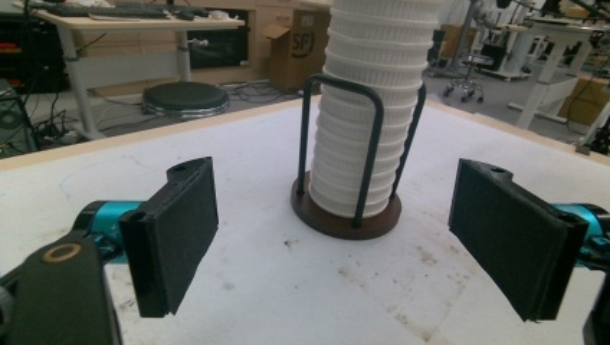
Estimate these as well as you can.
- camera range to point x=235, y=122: 18.3 inches
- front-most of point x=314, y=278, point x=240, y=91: point x=314, y=278
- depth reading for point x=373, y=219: 10.9 inches
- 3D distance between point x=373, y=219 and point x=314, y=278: 3.2 inches
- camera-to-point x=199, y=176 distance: 3.5 inches
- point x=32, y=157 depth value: 13.1 inches
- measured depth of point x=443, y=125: 21.3 inches
